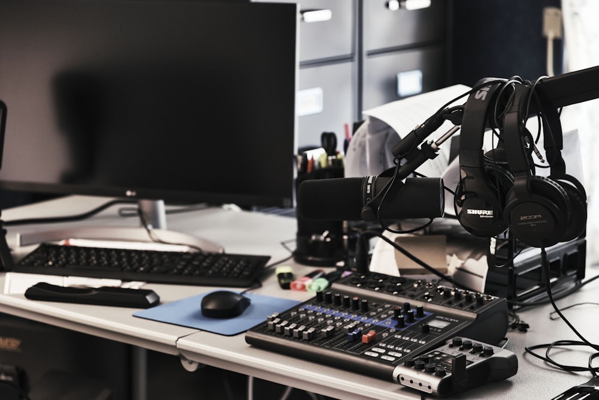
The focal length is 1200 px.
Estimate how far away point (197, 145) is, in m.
2.13
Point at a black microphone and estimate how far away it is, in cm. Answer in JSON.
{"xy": [363, 197], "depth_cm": 159.4}
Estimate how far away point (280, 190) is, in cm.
209.0
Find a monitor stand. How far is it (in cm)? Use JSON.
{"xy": [126, 232], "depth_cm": 225.8}
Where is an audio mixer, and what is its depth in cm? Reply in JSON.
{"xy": [380, 323], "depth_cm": 172.1}
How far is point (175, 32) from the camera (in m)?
2.11
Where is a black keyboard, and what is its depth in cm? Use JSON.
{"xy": [145, 265], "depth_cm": 206.9}
